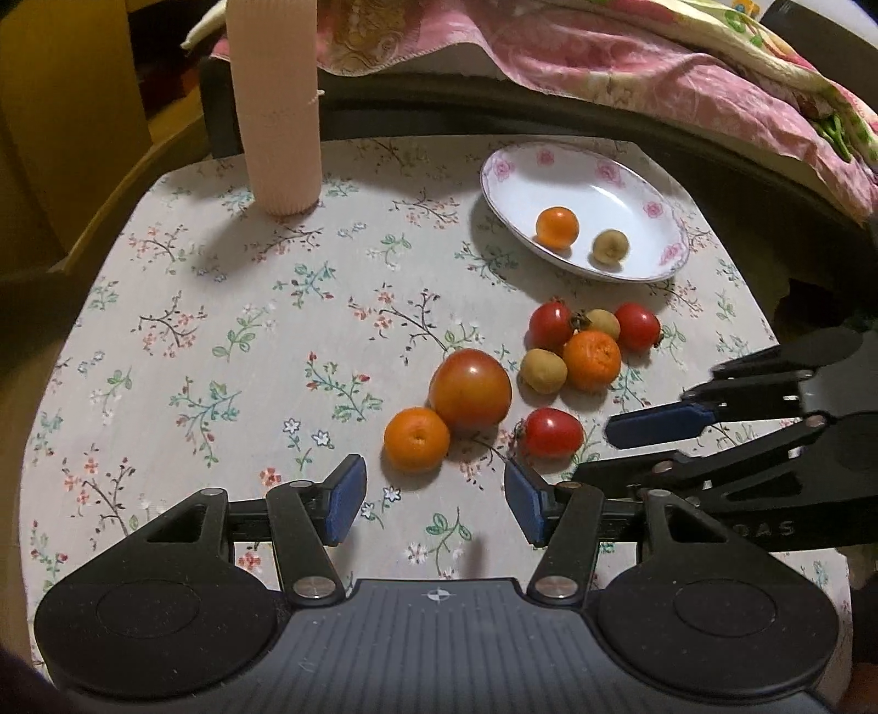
Input: Give your best guess for how wide the small yellowish fruit located at (x=544, y=370) is.
Output: 2.7 centimetres.
Input: Out of the ribbed pink cylinder and the red cherry tomato located at (x=638, y=325), which is closer in?
Output: The ribbed pink cylinder.
Input: At what distance from the camera does the small yellowish fruit located at (x=544, y=370) appear?
Output: 22.1 centimetres.
